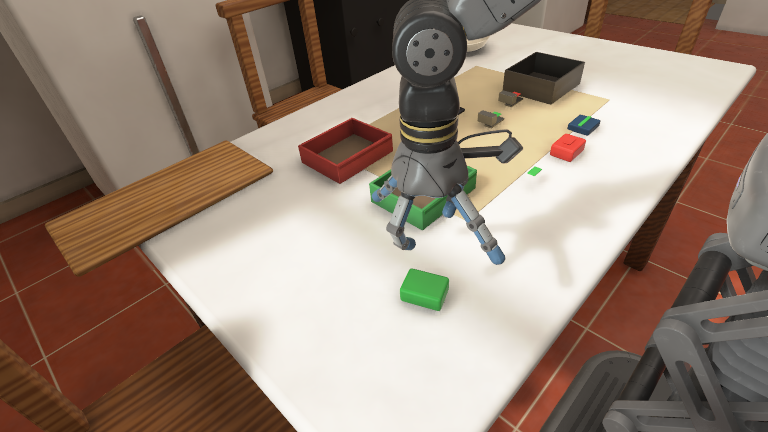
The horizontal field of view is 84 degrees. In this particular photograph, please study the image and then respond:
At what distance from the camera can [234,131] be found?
2.021m

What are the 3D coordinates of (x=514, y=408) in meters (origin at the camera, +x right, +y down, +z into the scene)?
(0.389, 0.573, 1.266)

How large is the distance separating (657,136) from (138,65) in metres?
1.724

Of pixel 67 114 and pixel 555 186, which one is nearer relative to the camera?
pixel 555 186

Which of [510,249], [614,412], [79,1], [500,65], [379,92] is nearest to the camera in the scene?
[510,249]

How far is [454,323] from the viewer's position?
594 millimetres

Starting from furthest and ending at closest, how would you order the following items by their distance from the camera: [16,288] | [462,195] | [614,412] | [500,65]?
[16,288]
[500,65]
[614,412]
[462,195]

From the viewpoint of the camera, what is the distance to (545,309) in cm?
60.1

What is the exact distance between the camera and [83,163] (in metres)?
2.194

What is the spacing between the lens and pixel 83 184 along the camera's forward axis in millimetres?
2349

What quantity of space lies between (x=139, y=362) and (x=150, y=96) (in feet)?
3.317

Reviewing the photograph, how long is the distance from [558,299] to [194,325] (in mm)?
1391

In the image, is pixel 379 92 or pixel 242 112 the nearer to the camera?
pixel 379 92

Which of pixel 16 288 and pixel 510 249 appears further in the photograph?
pixel 16 288

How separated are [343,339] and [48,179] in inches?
95.07

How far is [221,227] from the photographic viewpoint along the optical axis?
79.1 cm

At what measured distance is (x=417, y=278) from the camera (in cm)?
62.5

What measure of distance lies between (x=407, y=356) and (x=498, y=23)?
0.408 metres

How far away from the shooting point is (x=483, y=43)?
53.01 inches

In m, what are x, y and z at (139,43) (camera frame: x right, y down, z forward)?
(-0.914, -0.645, 1.588)

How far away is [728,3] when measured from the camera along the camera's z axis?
3375 mm

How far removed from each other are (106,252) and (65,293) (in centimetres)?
133.5

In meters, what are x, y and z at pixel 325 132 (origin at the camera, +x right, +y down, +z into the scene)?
(-0.131, -0.186, 0.948)
